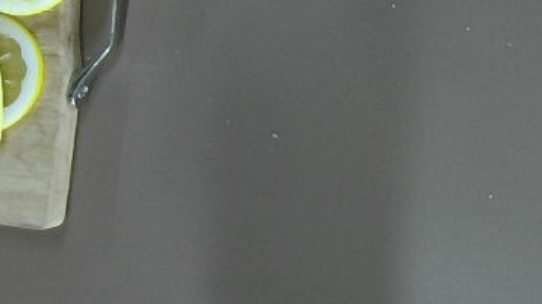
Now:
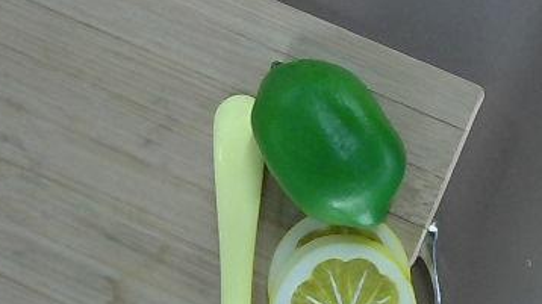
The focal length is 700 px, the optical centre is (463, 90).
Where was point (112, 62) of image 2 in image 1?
out of view
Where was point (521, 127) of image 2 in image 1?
out of view
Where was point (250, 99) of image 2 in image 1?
out of view
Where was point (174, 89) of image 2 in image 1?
out of view
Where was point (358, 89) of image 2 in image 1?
out of view
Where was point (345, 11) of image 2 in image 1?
out of view
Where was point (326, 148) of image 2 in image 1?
out of view
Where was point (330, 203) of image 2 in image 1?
out of view
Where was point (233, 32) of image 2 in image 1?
out of view
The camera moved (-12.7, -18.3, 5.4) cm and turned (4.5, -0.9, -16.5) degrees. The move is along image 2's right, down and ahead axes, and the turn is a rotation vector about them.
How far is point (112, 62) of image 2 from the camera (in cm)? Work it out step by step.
In image 1: out of view, so can't triangulate
Depth ≈ 30.7 cm
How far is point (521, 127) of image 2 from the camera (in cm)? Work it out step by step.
In image 1: out of view, so can't triangulate
Depth ≈ 31.3 cm
